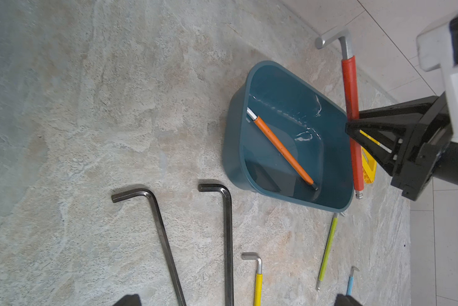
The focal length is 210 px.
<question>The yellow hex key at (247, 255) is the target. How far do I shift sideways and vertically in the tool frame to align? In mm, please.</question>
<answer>right by 14 mm, down by 134 mm</answer>
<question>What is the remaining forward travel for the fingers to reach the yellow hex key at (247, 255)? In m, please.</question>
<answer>about 0.162 m</answer>
